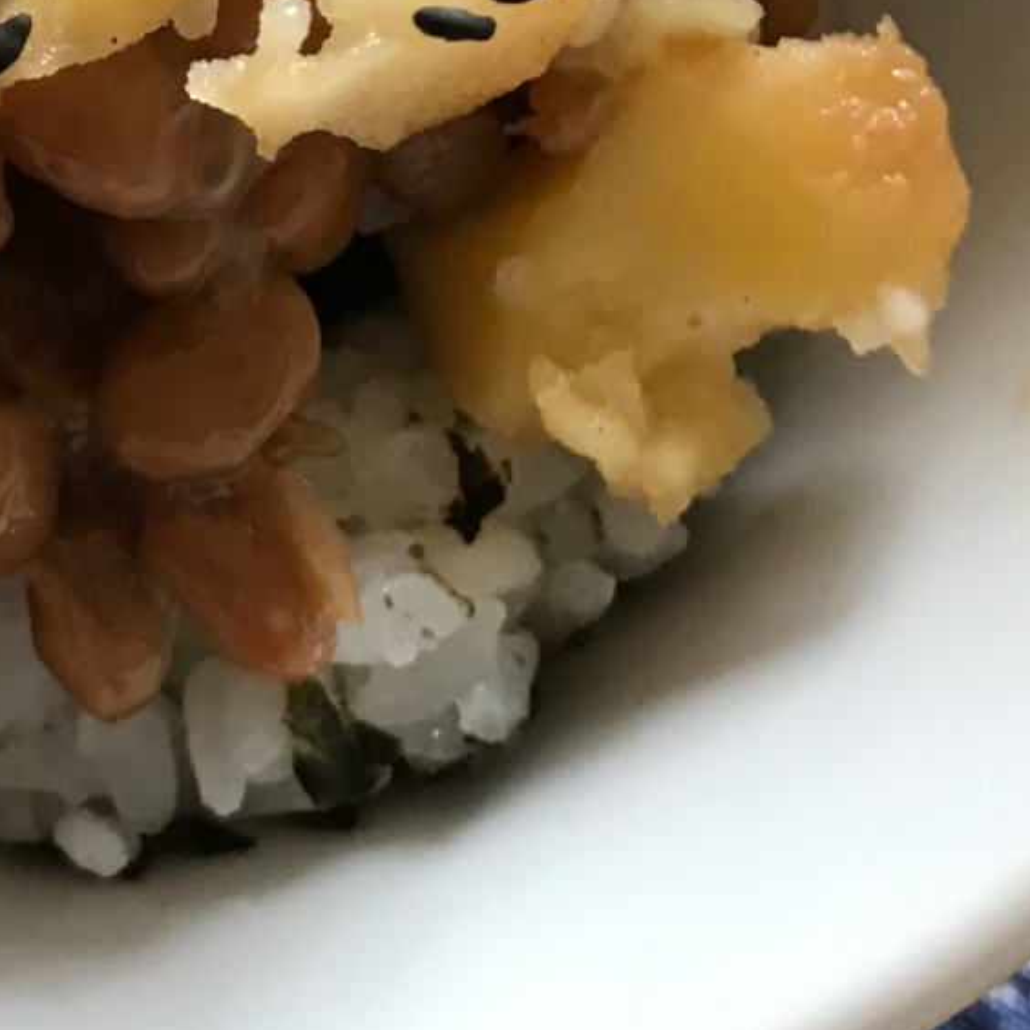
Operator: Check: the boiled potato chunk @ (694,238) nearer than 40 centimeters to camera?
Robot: yes
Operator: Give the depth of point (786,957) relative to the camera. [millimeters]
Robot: 193
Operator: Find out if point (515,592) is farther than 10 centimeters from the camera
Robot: yes
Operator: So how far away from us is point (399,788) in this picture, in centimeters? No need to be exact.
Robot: 22
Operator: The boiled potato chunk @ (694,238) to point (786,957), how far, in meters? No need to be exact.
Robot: 0.04
